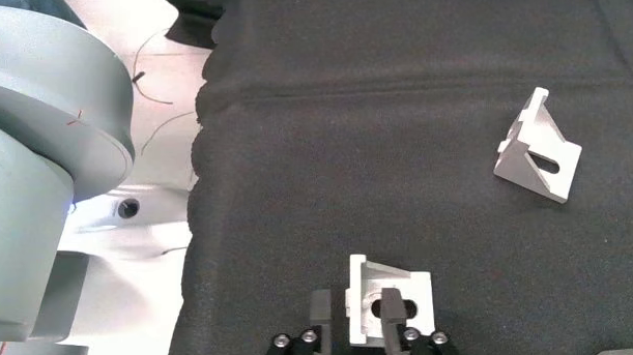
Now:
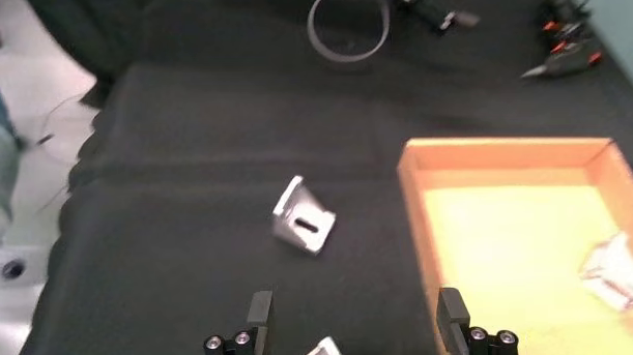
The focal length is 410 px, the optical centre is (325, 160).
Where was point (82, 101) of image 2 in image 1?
[167, 36]
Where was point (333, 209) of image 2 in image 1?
[572, 138]
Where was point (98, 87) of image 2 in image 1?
[182, 20]
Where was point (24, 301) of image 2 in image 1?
[144, 241]
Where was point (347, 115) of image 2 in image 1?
[563, 2]
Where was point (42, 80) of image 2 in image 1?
[127, 16]
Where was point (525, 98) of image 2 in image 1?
out of view
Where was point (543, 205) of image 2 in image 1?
out of view
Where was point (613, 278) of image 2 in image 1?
out of view
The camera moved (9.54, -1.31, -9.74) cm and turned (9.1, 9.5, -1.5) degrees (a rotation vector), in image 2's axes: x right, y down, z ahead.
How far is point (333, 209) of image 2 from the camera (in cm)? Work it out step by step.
Same point in image 1: (572, 138)
Lens distortion: small
Corrected for the turn = (572, 138) rotated by (-9.1, -9.5, 1.5) degrees = (488, 208)
Parallax in x = 488 - 333 = 155 px
Pixels from centre = 488 - 325 = 163 px
Depth = (focal length * move right - pixels from centre * move ahead) / parallax = (410 * 9.54 - 163 * (-9.74)) / 155 = (3911.4 - (-1587.62)) / 155 = 5499.02 / 155 = 35.5 cm
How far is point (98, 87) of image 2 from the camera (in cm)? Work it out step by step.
Same point in image 1: (182, 20)
Lens distortion: small
Corrected for the turn = (182, 20) rotated by (-9.1, -9.5, 1.5) degrees = (112, 78)
Parallax in x = 112 - 98 = 14 px
Pixels from centre = 112 - 325 = -213 px
Depth = (focal length * move right - pixels from centre * move ahead) / parallax = (410 * 9.54 - (-213) * (-9.74)) / 14 = (3911.4 - 2074.62) / 14 = 1836.78 / 14 = 131.2 cm
